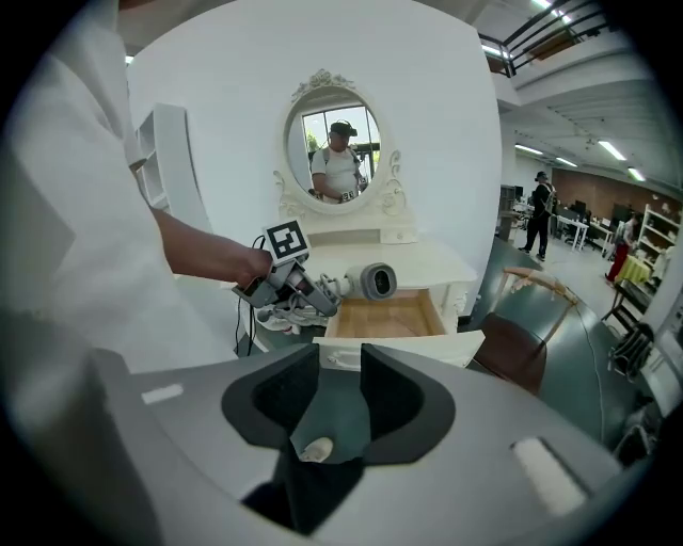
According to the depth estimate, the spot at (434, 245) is 68.1 cm from the camera.
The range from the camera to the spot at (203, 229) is 104.9 cm.
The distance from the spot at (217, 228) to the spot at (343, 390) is 147.5 cm.
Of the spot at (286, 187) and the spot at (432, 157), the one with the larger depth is the spot at (286, 187).
